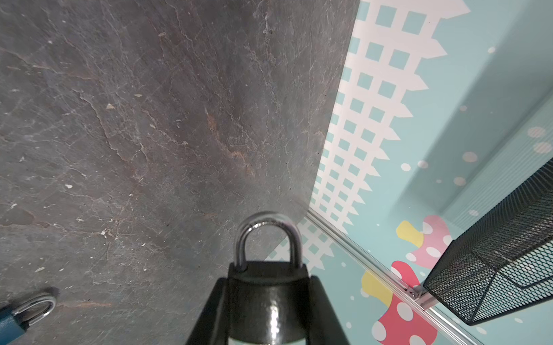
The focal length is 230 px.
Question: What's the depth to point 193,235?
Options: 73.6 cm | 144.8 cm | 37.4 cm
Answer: 37.4 cm

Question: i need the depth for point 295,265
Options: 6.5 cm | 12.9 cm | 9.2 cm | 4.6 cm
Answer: 9.2 cm

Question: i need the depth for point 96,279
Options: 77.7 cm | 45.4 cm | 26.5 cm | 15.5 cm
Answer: 26.5 cm

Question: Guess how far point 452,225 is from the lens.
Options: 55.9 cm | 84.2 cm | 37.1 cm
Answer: 55.9 cm

